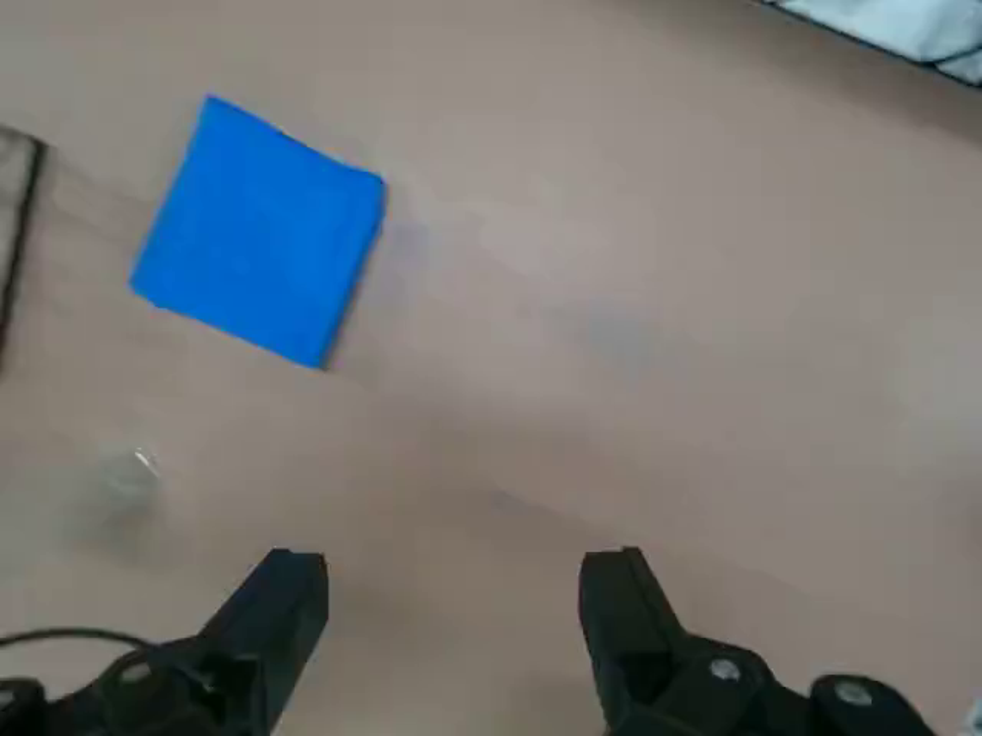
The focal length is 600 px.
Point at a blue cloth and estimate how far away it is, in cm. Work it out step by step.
Location: (264, 230)
Edge pixels: (169, 194), (356, 274)
Span in pixels = √((356 - 169)² + (274 - 194)²) = 203 px
True span ≈ 17.3 cm
Distance = focal length · true span / span in pixels = 600 · 17.3 / 203 = 51.1 cm
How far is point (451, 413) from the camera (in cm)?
57.1
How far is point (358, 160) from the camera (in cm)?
54.7
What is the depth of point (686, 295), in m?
0.561
